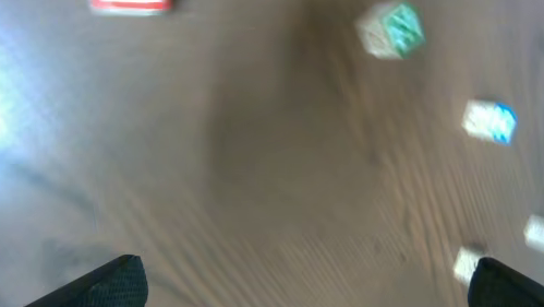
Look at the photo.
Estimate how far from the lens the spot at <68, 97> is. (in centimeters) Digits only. 21.2
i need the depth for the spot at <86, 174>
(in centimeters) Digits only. 22.5
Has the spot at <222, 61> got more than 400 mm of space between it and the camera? no
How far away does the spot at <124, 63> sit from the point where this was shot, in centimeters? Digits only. 21.8
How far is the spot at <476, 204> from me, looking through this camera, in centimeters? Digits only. 37.8
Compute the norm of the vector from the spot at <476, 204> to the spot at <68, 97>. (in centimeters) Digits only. 39.4
